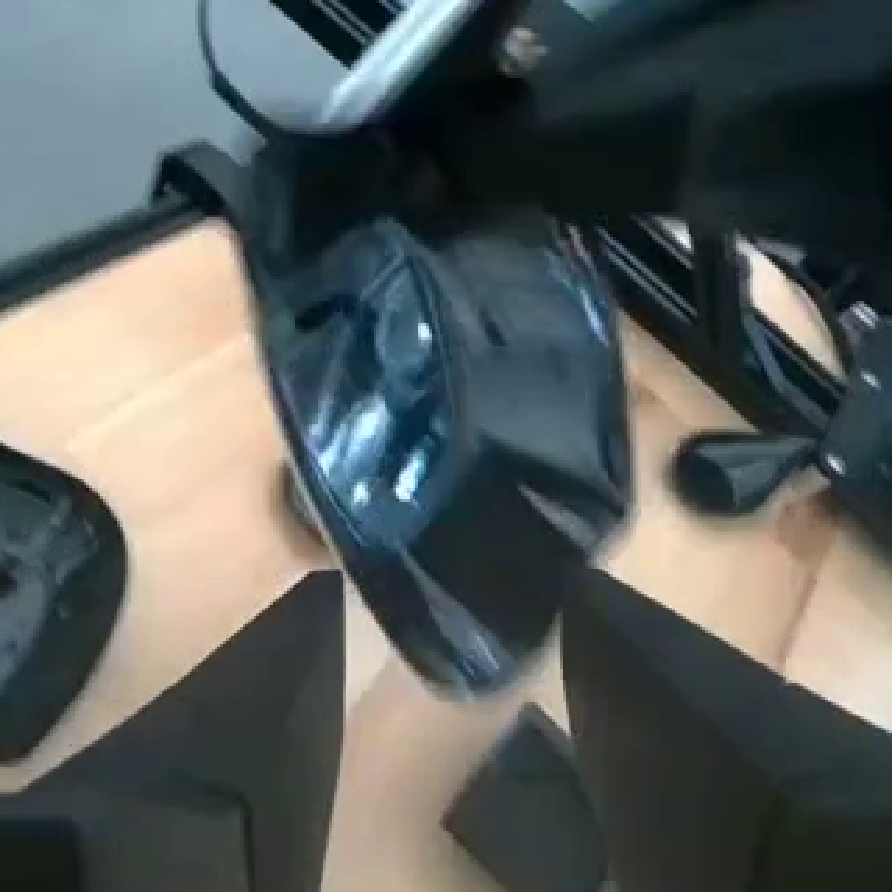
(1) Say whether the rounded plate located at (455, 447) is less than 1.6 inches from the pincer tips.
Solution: Yes.
